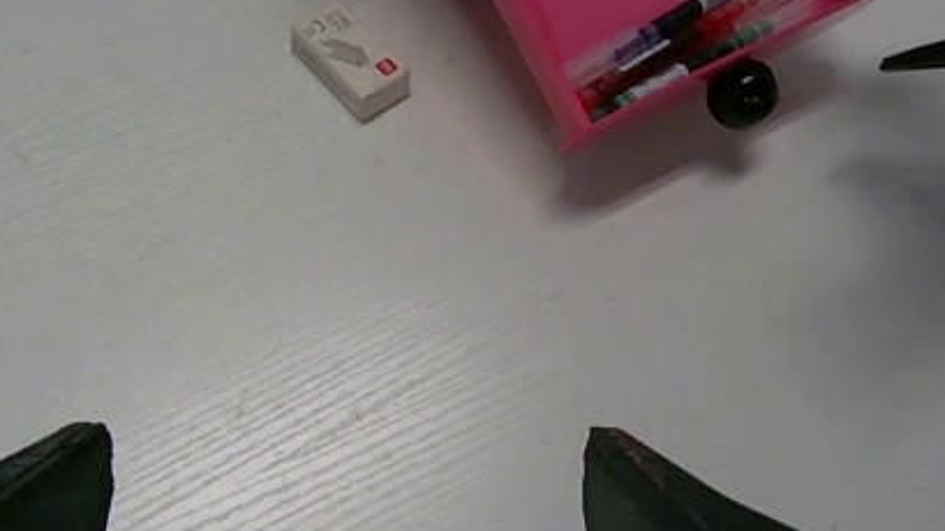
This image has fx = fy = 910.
[request] how wide the small white block at <333, 45> is (meters)? Digits only.
[reply] 0.030
[request] Whats the length of the small white block at <333, 45>
Answer in meters. Digits only.
[reply] 0.056
[request] Guess how far the small white block at <333, 45> is from the lens. Answer in meters. Digits only.
[reply] 0.423
